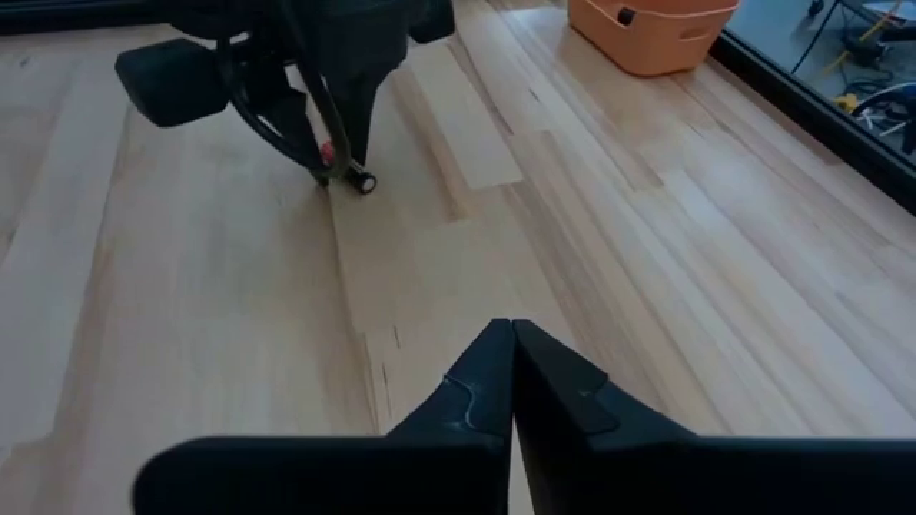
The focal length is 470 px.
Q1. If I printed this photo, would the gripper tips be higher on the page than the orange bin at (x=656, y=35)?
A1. No.

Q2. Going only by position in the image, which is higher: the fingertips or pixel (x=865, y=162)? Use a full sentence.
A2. Pixel (x=865, y=162) is higher in the image.

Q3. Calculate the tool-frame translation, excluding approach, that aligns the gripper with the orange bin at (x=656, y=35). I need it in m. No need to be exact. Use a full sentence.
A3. It's 0.15m to the right and 0.10m up in the gripper's frame.

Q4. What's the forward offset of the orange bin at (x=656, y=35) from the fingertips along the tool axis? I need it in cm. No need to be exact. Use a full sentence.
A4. Along the gripper's pointing direction, the orange bin at (x=656, y=35) lies ahead of the fingertips by 33cm.

